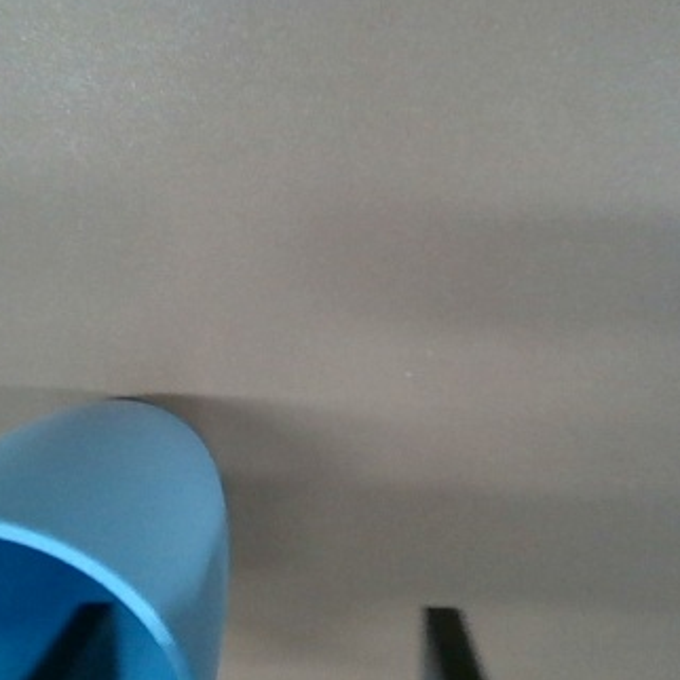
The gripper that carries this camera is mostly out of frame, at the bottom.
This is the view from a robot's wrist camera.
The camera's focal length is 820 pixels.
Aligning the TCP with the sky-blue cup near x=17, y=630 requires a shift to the left.
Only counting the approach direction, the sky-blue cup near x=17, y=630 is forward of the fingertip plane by 4.1 cm.
